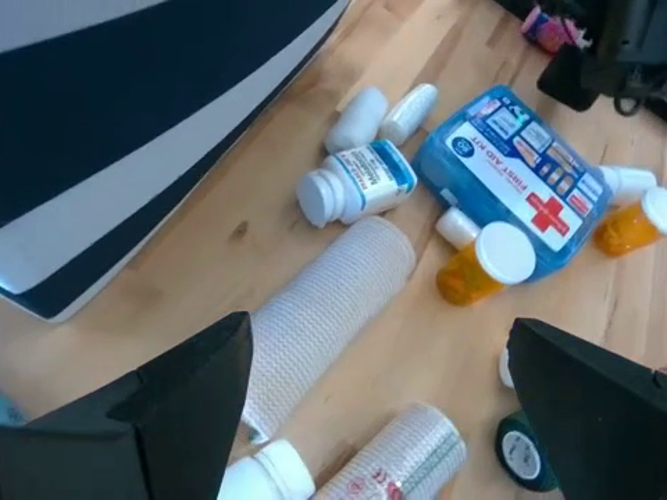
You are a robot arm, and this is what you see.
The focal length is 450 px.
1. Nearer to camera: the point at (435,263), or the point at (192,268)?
the point at (192,268)
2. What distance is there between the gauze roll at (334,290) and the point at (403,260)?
6.0 cm
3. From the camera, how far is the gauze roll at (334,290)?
29.2 cm
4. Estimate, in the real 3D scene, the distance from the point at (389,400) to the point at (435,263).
12.9 cm
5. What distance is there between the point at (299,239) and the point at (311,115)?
12.8 cm
